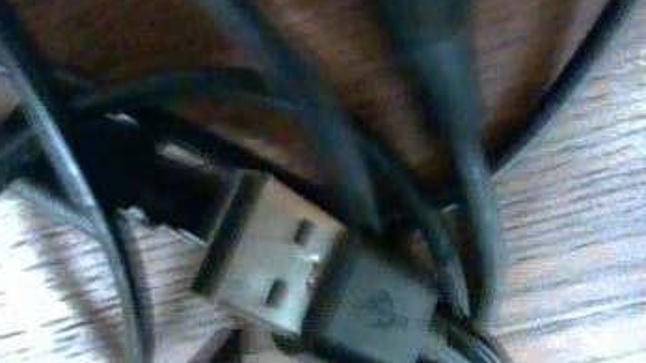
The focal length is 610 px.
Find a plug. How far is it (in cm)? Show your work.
Location: (300, 276)
Opposite edges: (285, 338), (348, 233)
Size in pixels = √((348 - 285)² + (338 - 233)²) = 122 px
True size ≈ 1.4 cm
Depth = focal length · true size / size in pixels = 610 · 1.4 / 122 = 7.0 cm
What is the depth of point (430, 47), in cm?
7.0
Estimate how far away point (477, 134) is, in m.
0.08
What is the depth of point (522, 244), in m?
0.09
